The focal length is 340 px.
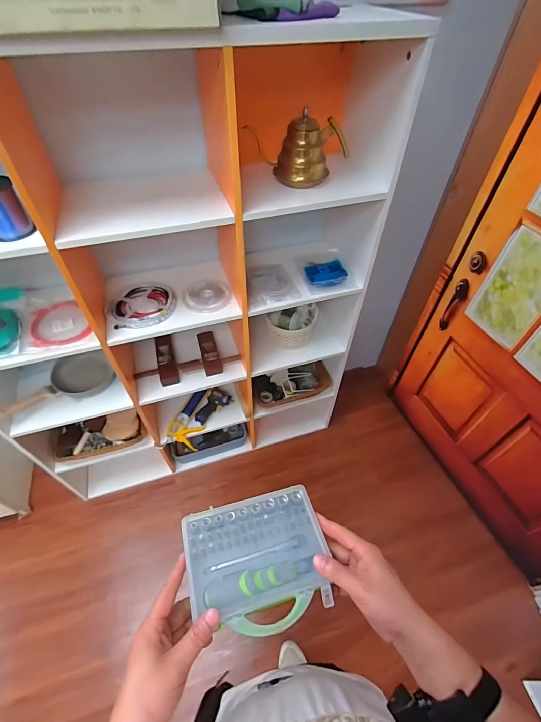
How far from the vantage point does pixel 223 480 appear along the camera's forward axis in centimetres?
164.9

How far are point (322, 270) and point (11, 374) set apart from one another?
3.787ft

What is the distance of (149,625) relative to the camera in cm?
37.5

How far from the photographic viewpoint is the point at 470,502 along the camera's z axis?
1.597 m

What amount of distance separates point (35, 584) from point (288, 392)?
1347 millimetres

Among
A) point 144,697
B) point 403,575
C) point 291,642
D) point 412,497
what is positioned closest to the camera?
point 144,697

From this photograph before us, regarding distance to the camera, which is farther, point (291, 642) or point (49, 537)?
point (49, 537)

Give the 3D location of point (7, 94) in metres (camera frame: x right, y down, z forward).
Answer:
(-0.480, -0.486, 0.618)

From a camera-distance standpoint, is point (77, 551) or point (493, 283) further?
point (77, 551)

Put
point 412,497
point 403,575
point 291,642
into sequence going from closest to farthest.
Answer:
point 291,642, point 403,575, point 412,497

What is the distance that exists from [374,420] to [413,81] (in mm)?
1472

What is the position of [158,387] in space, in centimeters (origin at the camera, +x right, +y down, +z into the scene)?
(-39.5, 9.3, 119.9)

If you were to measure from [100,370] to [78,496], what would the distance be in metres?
0.734

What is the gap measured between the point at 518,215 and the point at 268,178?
0.733 m

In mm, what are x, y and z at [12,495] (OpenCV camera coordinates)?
(-1173, 613, 1544)

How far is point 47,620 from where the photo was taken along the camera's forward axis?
1.389 m

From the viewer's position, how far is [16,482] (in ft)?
5.160

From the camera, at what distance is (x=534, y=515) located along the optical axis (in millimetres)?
1303

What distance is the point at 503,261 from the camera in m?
1.072

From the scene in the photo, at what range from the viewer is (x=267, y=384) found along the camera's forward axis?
5.095 ft

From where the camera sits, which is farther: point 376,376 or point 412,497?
point 376,376

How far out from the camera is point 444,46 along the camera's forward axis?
3.708 feet

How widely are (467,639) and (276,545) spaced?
1329 mm
